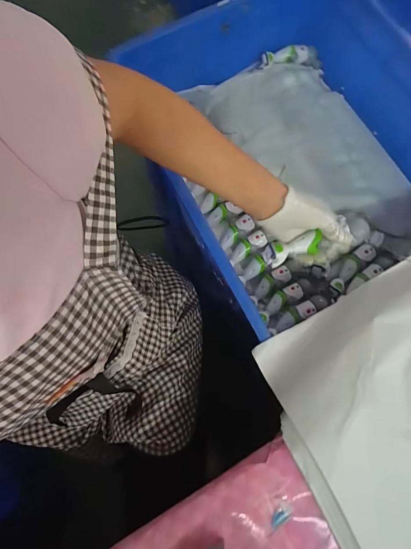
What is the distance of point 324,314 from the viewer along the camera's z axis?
411 mm

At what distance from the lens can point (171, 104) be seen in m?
0.317

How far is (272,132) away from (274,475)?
0.605 m

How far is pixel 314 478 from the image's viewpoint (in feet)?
0.988

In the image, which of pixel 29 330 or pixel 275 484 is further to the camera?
pixel 275 484

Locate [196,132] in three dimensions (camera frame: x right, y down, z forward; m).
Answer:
(-0.010, -0.158, 0.335)

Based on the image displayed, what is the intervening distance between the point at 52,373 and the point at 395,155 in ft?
2.414

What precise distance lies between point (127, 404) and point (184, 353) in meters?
0.118

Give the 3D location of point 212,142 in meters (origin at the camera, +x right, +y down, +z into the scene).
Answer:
(0.008, -0.150, 0.342)

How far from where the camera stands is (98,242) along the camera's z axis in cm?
23.5

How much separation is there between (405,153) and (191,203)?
48.8 centimetres

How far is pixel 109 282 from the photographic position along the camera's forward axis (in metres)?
0.251

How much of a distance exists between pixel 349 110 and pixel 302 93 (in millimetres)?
109

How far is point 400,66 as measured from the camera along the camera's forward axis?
537 millimetres

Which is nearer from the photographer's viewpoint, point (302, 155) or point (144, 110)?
point (144, 110)

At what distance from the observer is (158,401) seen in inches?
17.46

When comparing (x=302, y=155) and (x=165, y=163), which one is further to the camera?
(x=302, y=155)

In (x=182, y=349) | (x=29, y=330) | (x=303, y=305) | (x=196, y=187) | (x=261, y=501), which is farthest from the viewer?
(x=196, y=187)

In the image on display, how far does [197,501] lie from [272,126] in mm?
657

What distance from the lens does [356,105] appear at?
0.654 meters

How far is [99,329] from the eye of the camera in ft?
0.863

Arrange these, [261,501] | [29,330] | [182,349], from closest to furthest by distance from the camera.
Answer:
1. [29,330]
2. [261,501]
3. [182,349]

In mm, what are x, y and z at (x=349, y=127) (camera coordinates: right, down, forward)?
(314, -320, 654)
